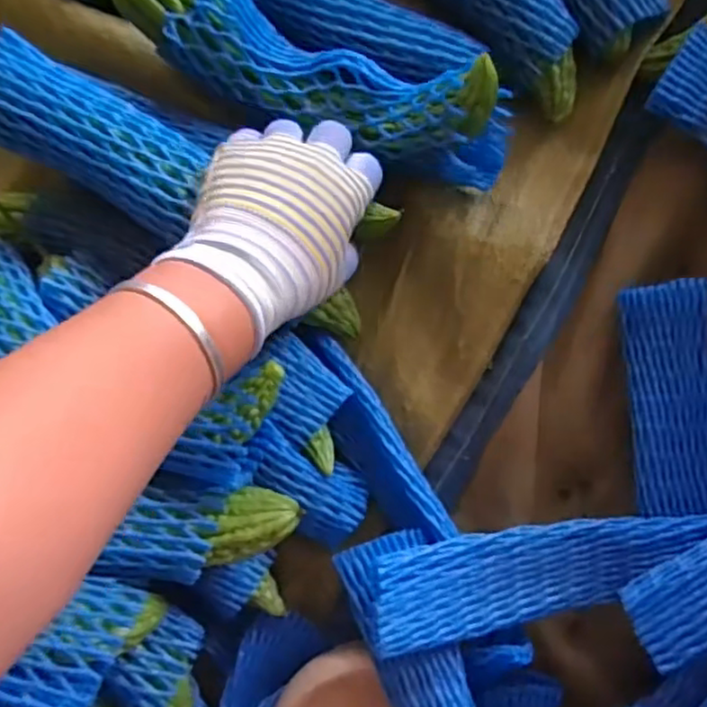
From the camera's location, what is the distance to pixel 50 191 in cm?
45.2

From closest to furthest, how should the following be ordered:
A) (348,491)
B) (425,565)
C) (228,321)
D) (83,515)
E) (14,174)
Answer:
1. (83,515)
2. (228,321)
3. (425,565)
4. (348,491)
5. (14,174)

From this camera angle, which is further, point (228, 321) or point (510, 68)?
point (510, 68)

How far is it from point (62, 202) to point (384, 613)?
0.32m

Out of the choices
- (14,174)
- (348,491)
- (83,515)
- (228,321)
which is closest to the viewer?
(83,515)

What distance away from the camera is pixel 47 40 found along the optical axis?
450 millimetres

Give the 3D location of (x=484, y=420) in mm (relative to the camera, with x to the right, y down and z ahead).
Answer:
(87, 44, 447)

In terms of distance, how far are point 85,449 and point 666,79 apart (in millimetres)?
374

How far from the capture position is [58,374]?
9.44 inches

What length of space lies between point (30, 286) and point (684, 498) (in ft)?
1.35

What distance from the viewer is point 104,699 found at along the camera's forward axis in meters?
0.39

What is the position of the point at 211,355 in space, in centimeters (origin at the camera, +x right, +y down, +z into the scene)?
(-6.0, 0.1, 29.3)

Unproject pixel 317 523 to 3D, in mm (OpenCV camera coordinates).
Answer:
(-21, 103, 413)

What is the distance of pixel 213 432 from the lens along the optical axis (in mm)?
366

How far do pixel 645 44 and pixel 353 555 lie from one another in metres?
0.37

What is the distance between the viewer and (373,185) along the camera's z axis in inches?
15.21

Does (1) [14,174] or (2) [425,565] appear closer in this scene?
(2) [425,565]

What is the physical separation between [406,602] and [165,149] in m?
0.29

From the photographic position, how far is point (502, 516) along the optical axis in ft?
1.45

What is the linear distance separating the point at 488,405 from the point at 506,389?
1.6 cm

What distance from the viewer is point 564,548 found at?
39.3cm

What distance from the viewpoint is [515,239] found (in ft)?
1.41
